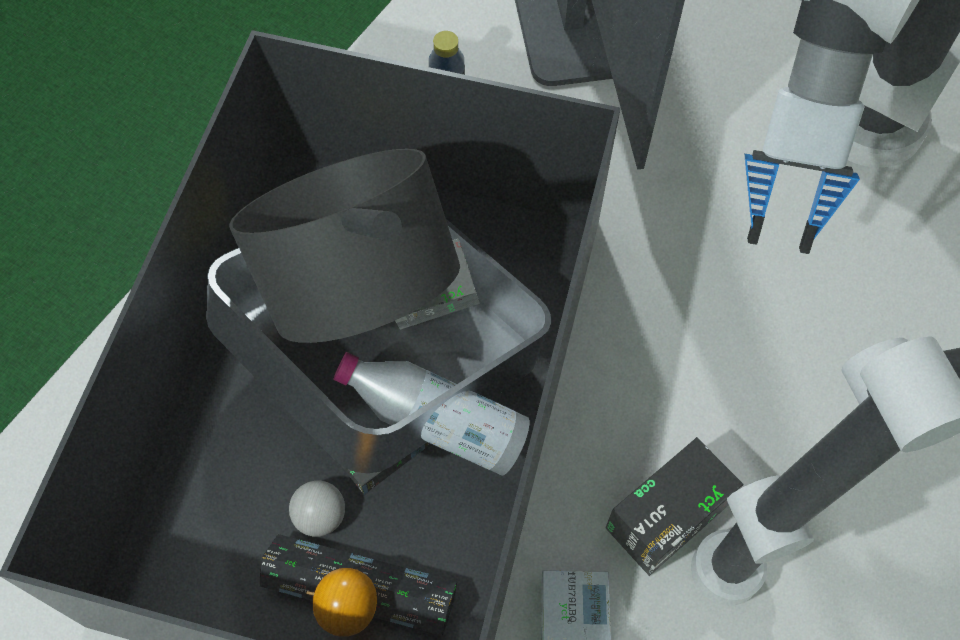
hey which is further back, the spot at 76,227 or the ball at 317,508
Answer:
I'd go with the spot at 76,227.
What's the spatial distance between the ball at 317,508 and the bottle at 451,423 (inches)? Round it.
Answer:
roughly 7 inches
Which is farther away in this picture, the spot at 534,373 or the bottle at 451,423?
Answer:
The spot at 534,373 is the farther one.
Based on this photo, what's the distance between the box at 672,505 and the spot at 173,153 (inches)? Round it.
Answer:
They're about 63 inches apart.
I want to know how far the spot at 490,621 is from the camera. (Unit: inches) Round it.
Answer:
It's 34 inches away.
What depth would a depth sensor at the camera report for the box at 672,505 (inches)? Round it.
Answer:
42 inches from the camera.
